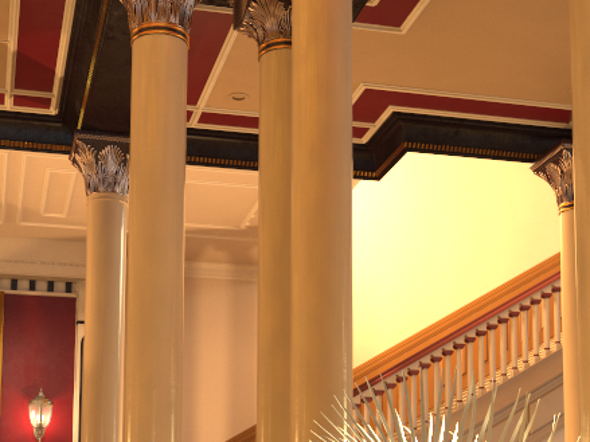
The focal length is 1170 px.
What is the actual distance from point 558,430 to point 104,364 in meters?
5.25

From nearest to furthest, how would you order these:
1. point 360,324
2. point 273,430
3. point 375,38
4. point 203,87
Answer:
point 273,430, point 375,38, point 203,87, point 360,324

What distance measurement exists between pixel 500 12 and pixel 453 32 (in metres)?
0.44

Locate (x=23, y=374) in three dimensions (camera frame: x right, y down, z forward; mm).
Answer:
(-3418, 1926, 14737)

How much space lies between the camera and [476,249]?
17.2 metres

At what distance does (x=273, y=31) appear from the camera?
7.87m

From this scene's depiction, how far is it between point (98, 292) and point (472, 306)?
7866mm

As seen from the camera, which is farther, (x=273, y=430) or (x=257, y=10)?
(x=257, y=10)

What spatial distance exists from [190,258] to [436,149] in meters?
5.50

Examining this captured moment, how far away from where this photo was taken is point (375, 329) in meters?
16.4

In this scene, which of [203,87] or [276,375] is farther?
[203,87]

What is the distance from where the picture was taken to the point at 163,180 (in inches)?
289

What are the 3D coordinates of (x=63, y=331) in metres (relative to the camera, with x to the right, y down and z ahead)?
(-2.95, 1.41, 15.04)

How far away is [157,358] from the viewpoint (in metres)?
6.99

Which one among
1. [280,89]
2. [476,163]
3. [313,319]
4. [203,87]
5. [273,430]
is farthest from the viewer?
[476,163]

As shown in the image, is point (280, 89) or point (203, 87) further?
point (203, 87)

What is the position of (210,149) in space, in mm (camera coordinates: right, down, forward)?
(-810, -645, 11398)

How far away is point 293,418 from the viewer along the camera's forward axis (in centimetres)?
638

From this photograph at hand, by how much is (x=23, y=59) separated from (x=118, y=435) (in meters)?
3.20

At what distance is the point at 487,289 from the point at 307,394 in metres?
11.0

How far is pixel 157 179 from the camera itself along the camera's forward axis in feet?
24.1

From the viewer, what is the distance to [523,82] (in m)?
10.5

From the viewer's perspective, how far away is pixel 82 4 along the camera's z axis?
9.01 metres
